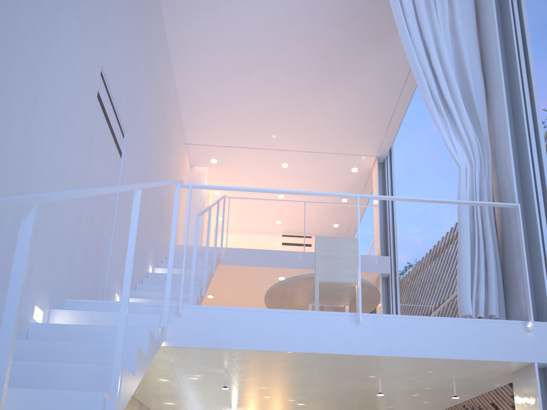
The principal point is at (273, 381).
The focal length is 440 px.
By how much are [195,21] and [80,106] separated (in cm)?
185

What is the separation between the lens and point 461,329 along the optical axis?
1657 mm

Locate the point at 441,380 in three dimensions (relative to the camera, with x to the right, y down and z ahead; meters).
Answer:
(0.74, -0.01, 1.94)

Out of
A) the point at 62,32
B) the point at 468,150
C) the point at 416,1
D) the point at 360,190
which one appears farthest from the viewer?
the point at 360,190

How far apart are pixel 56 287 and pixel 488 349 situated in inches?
61.9

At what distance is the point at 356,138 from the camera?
383cm

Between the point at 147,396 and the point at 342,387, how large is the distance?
1116mm

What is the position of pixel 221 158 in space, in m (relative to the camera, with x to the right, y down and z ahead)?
(-0.48, -2.09, 4.11)

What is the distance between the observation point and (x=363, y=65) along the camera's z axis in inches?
125

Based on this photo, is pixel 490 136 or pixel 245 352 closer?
pixel 245 352

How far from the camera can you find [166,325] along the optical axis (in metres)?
1.50

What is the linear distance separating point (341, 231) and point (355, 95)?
1.86m

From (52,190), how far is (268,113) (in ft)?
9.02

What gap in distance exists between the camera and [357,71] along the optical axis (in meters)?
3.22

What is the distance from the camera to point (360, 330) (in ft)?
5.36

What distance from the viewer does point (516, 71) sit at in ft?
6.48

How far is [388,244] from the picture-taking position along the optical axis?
3.83 meters

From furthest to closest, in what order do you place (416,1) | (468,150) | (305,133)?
(305,133) > (416,1) > (468,150)

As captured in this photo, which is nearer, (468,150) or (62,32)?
(62,32)

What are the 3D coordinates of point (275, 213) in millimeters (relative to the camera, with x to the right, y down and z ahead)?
(27, -1882, 4910)

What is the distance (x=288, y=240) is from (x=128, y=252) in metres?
4.46

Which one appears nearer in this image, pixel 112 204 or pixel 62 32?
pixel 62 32

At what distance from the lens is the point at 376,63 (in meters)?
3.16
